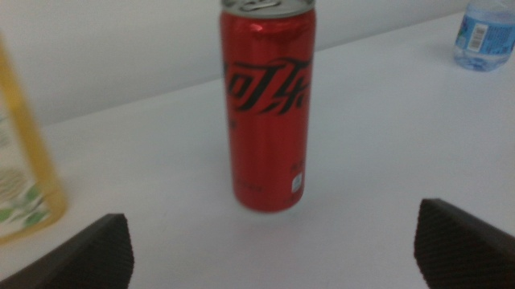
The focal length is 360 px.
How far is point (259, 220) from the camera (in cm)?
27.9
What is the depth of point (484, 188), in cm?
29.6
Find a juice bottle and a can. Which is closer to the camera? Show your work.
Juice bottle: pixel (19, 177), depth ~ 24.2 cm
Can: pixel (267, 112), depth ~ 21.6 cm
Comparison: 21.6 < 24.2
Closer: can
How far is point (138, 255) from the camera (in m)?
0.26
